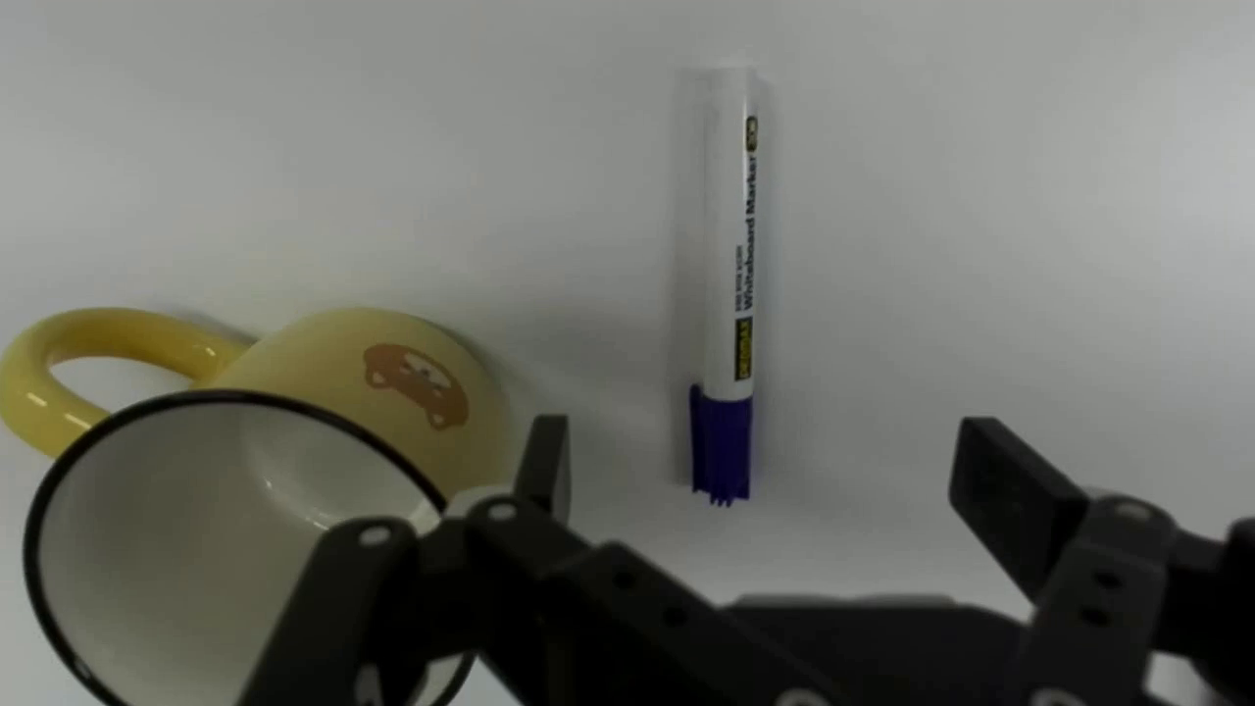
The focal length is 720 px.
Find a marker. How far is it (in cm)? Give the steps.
Pixel: (721, 398)
Edge pixels: (716, 503), (734, 68)
Apparent size = √((734 - 716)² + (503 - 68)²) = 435 px
True size ≈ 13.2 cm
Distance = focal length × true size / apparent size = 720 × 13.2 / 435 = 21.8 cm
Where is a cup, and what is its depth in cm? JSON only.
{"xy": [337, 423], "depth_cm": 14.2}
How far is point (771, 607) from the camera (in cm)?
9.5
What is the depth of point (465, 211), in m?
0.21
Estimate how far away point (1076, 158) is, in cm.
21.1
